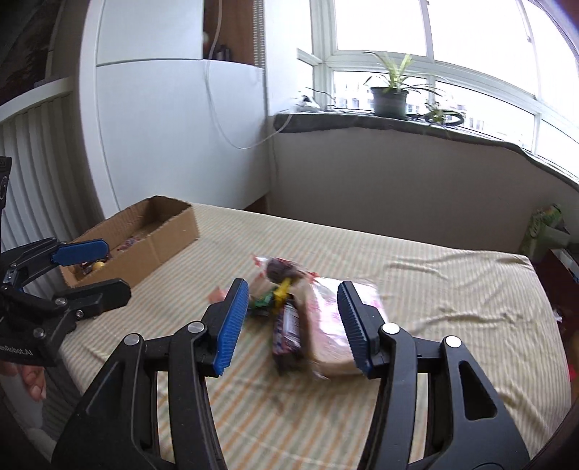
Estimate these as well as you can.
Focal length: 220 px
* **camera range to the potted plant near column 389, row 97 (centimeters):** 61
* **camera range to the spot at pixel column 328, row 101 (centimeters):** 126
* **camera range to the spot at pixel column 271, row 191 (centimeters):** 93
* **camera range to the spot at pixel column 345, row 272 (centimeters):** 29
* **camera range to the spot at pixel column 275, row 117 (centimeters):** 76
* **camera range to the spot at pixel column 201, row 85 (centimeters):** 47
